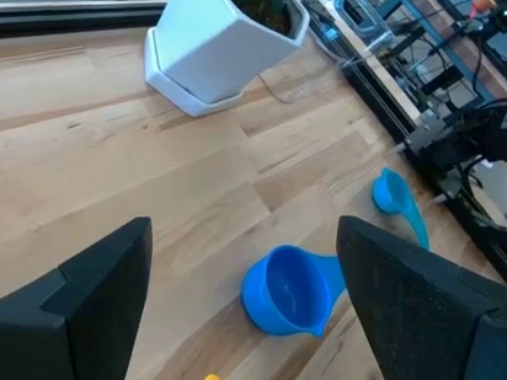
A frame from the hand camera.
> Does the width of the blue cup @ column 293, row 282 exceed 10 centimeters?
No
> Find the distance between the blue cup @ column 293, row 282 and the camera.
About 39.1 centimeters
